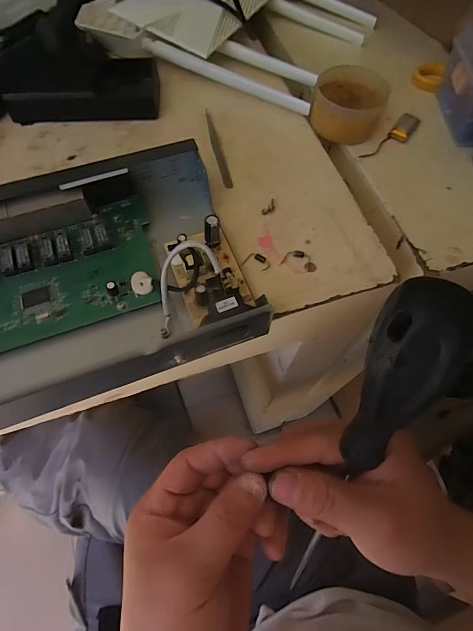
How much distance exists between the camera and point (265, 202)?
1.107ft

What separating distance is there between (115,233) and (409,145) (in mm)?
310

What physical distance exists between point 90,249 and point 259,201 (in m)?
0.156

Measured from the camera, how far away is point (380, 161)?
0.366 meters

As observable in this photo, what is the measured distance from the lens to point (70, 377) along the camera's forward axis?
220 millimetres

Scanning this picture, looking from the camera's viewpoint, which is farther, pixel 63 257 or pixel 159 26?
pixel 159 26

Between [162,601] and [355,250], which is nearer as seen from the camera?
[162,601]

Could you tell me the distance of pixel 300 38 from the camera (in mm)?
444

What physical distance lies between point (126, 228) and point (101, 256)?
32mm

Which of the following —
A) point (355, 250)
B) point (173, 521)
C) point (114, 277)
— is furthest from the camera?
point (355, 250)

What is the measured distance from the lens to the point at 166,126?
37.4 cm

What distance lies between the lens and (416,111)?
395 millimetres

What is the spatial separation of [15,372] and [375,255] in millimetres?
300

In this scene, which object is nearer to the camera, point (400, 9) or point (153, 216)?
point (153, 216)

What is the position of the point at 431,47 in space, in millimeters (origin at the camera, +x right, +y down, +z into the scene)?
(239, -328, 442)

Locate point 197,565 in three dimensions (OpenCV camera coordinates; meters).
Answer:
(-0.018, 0.117, 0.169)

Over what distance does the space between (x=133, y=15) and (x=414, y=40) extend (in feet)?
1.116

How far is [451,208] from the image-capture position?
350mm

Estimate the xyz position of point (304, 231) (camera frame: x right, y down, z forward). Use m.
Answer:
(0.062, -0.075, 0.325)

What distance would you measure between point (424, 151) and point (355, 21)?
227 millimetres

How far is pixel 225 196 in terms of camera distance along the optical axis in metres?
0.339

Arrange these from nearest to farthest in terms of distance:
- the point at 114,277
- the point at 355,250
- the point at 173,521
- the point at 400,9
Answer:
the point at 173,521
the point at 114,277
the point at 355,250
the point at 400,9

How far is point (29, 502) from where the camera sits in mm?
454
